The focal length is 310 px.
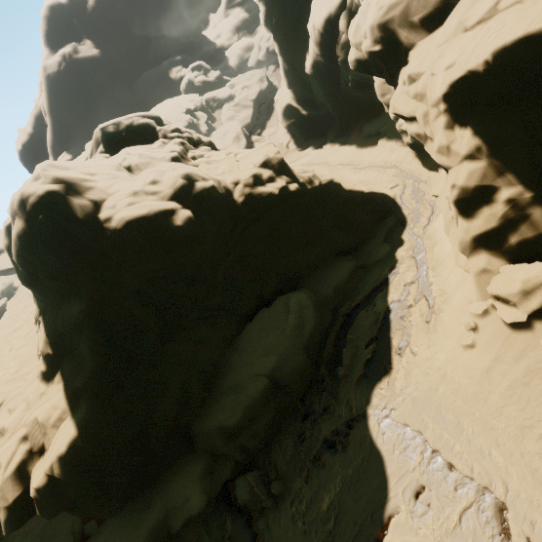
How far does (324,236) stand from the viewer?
15924 mm

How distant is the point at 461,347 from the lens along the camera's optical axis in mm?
9606

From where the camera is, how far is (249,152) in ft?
50.2

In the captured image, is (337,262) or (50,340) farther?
(337,262)

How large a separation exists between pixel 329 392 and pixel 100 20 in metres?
97.1

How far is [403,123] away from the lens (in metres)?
18.7

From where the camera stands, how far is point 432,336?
35.2ft

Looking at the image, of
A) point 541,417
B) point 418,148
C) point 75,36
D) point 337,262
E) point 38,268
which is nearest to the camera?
point 541,417

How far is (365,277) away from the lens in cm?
1498

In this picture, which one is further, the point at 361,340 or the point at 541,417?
the point at 361,340

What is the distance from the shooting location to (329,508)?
913cm

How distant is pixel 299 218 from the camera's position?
15437mm

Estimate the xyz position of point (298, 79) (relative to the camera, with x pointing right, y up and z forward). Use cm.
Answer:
(328, 2235, 3574)

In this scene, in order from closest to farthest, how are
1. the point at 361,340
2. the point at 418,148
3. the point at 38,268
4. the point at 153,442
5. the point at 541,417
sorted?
the point at 541,417 < the point at 38,268 < the point at 153,442 < the point at 361,340 < the point at 418,148

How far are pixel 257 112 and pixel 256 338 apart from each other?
51229 mm

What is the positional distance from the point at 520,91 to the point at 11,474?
1933 cm

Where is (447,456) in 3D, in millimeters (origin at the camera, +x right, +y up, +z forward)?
(4740, -4957, 8343)

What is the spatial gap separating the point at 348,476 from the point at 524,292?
732cm

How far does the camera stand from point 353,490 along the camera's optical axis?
9082mm

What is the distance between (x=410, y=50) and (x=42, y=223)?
45.7 ft

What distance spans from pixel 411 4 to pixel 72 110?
8086 cm

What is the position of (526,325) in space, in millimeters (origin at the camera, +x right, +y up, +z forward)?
(7098, -1495, 8497)

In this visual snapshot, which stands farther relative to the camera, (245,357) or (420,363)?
(245,357)
